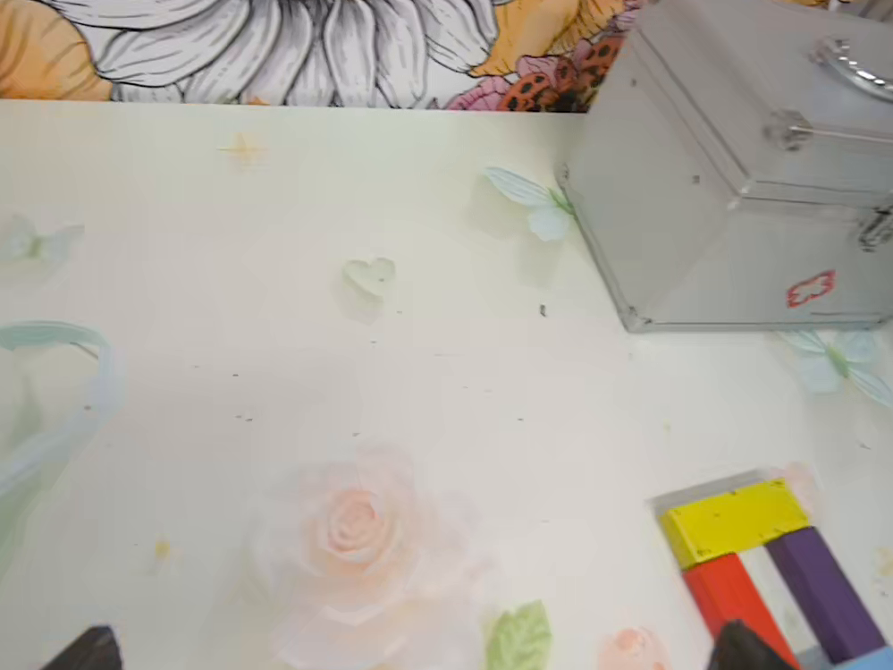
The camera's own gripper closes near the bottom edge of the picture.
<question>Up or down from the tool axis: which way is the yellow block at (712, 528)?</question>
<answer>down</answer>
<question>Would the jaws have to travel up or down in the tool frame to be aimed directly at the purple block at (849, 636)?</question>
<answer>down</answer>
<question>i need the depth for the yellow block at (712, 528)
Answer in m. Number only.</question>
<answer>0.334</answer>
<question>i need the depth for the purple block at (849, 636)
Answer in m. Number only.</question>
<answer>0.314</answer>
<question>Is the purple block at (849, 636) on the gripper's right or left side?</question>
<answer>right</answer>
